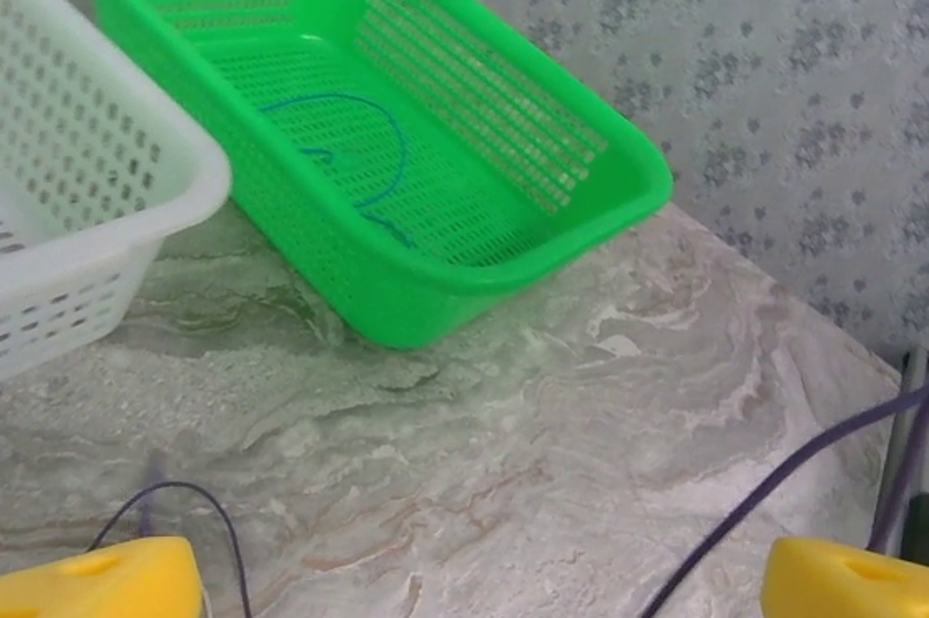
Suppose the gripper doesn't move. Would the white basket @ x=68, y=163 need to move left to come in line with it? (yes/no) No.
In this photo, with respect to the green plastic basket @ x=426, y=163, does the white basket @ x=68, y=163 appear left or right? left
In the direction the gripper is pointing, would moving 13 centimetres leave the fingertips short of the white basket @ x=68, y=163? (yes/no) Yes.
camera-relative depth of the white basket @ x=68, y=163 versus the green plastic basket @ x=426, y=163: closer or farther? closer
